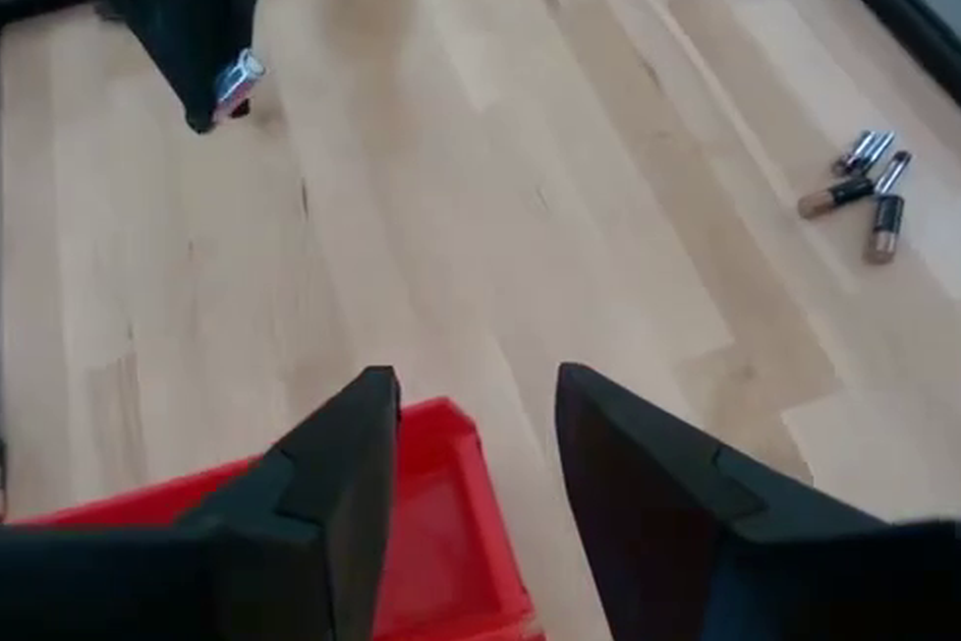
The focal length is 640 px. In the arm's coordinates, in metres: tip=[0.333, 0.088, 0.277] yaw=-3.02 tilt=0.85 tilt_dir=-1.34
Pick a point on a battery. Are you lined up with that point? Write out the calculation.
Battery: at (238, 83)
Going straight down, the gripper lands at: (500, 548)
Offset right in the picture ≈ -0.100 m
Offset up in the picture ≈ 0.172 m
Picture right, in the arm's axes = (cos(yaw), sin(yaw)) = (cos(-3.02), sin(-3.02)) = (-0.993, -0.121)
Picture up, in the arm's axes = (-sin(yaw), cos(yaw)) = (0.121, -0.993)
Move = offset right × picture right + offset up × picture up = -0.100 × (-0.993, -0.121) + 0.172 × (0.121, -0.993) = (0.120, -0.159) m
New position = tip + move = (0.333, 0.088) + (0.120, -0.159) = (0.453, -0.071) m
Length of the move = √(0.120² + (-0.159)²) = 0.199 m
Lined up (within 0.02 m)? 0.199 ≥ 0.02, so no
